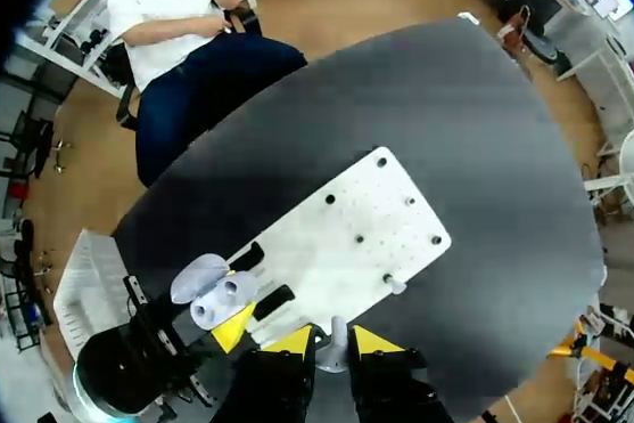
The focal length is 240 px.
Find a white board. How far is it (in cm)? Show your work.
Pixel: (368, 227)
Edge pixels: (296, 207), (368, 308)
Apparent size = sqrt((368 - 296)^2 + (308 - 207)^2) = 124 px
Physical size ≈ 15.8 cm
Depth = focal length * physical size / apparent size = 240 * 15.8 / 124 = 30.6 cm
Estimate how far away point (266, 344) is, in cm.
30.4
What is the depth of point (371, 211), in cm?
29.7
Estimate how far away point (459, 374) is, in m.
0.314
